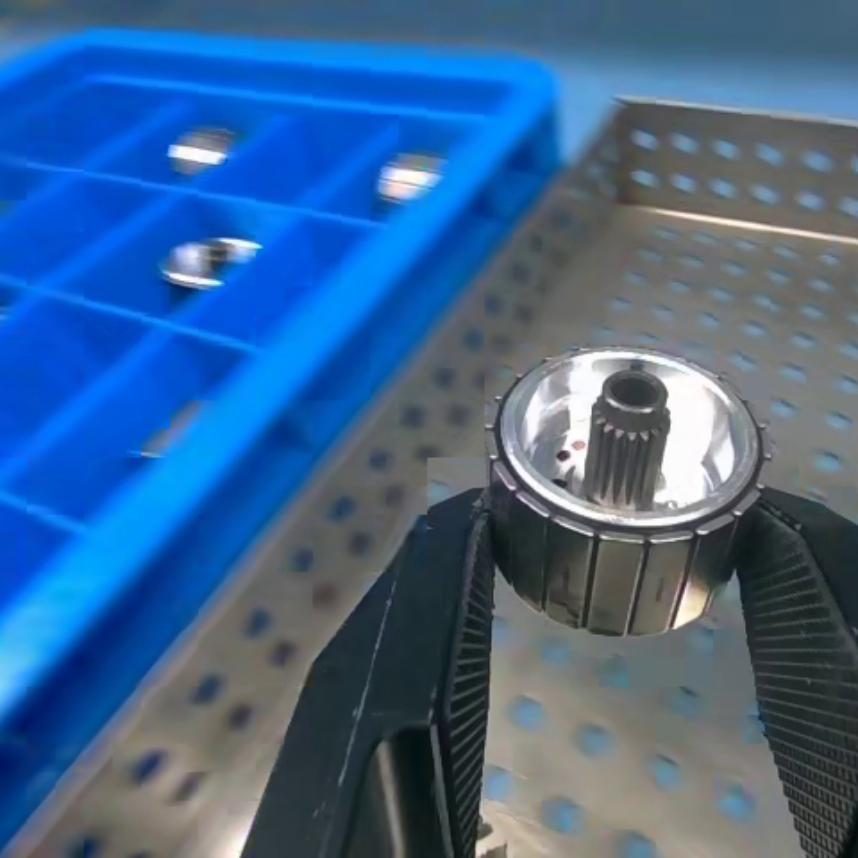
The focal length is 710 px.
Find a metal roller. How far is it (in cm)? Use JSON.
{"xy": [624, 492], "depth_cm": 8.6}
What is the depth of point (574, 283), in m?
0.25
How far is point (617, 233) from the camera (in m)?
0.27
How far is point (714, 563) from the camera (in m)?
0.09
